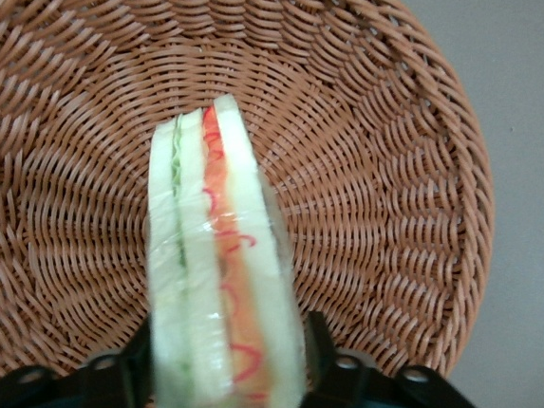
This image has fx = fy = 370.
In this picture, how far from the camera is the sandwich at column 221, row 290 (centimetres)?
Depth: 13.1 centimetres.
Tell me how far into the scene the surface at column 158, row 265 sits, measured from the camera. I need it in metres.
About 0.140 metres.
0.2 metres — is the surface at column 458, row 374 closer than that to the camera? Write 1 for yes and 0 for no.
0
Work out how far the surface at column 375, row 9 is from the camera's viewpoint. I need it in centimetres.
16.8 centimetres.
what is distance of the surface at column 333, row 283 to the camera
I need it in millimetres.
The surface at column 333, row 283 sits about 223 millimetres away.
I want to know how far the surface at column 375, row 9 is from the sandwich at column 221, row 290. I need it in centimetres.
14.1 centimetres
